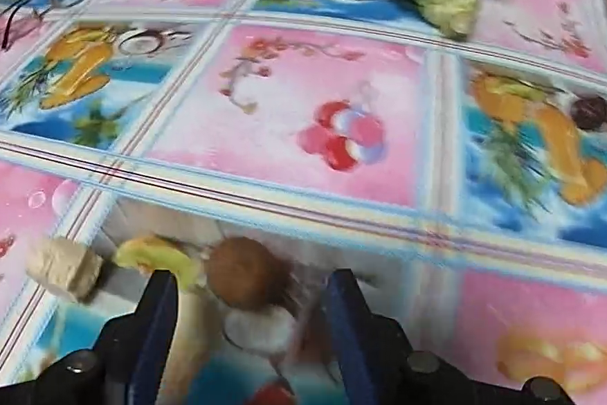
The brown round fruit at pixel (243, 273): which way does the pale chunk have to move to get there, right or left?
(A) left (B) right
B
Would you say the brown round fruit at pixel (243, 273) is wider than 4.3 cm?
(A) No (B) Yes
A
